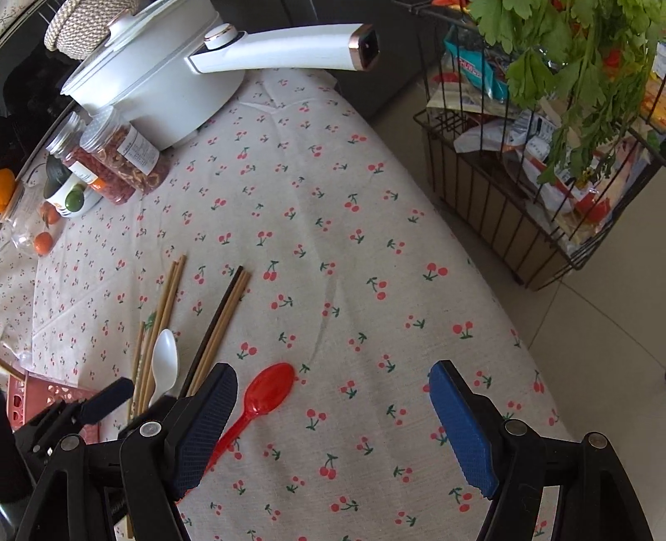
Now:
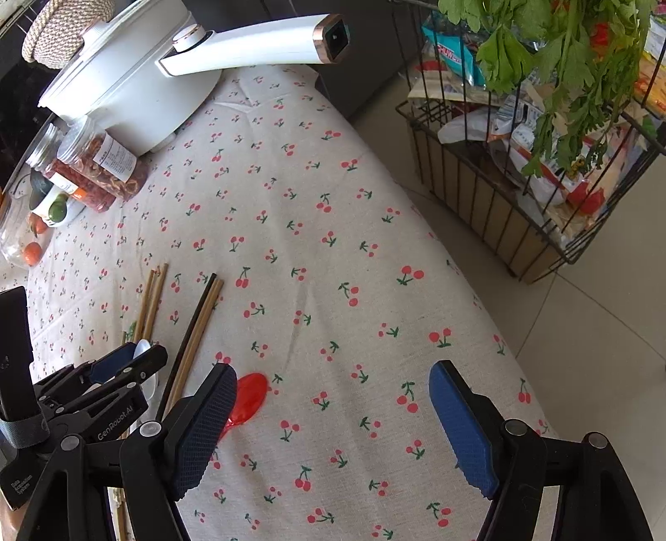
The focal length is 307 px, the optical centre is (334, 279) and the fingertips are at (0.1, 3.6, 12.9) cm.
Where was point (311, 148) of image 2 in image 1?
[337, 151]
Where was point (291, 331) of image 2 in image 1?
[319, 323]
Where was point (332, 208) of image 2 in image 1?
[359, 208]
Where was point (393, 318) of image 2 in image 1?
[419, 310]
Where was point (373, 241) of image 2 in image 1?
[399, 239]
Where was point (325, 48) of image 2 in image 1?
[359, 56]
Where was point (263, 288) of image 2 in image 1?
[291, 281]
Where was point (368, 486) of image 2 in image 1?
[392, 473]
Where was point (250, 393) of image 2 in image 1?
[276, 383]
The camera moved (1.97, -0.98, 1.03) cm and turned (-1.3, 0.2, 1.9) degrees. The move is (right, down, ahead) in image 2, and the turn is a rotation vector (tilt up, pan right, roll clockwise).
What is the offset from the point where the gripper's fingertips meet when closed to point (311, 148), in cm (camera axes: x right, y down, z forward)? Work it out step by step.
In image 1: (337, 151)
Lens distortion: too large to triangulate
Depth ≈ 26.4 cm
Right of the camera ≈ -2.1 cm
Down from the camera ≈ -12.1 cm
Offset = (right, down, depth) - fingertips = (-2.1, -12.1, 26.4) - (0.1, 3.6, 12.9) = (-2.2, -15.7, 13.5) cm
Between the fingers? no
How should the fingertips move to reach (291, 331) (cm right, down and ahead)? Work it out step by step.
In image 1: (319, 323)
Lens distortion: small
Without the rotation = (319, 323) rotated by (1.3, -0.2, -1.9) degrees = (319, 316)
Shift in x = 319 - 291 = 28 px
Pixels from centre = 319 - 334 = -15 px
Depth = (focal length · move right - pixels from centre · move ahead) / shift = (307 · 1.97 - (-15) · 1.03) / 28 = (604.79 - (-15.45)) / 28 = 620.24 / 28 = 22.2 cm
Right of the camera = (x - centre x) · depth / focal length = (291 - 334) · 22.2 / 307 = -3.1 cm
Down from the camera = (y - centre y) · depth / focal length = (331 - 279) · 22.2 / 307 = 3.8 cm
Offset = (right, down, depth) - fingertips = (-3.1, 3.8, 22.2) - (0.1, 3.6, 12.9) = (-3.2, 0.2, 9.3) cm
Between the fingers? no
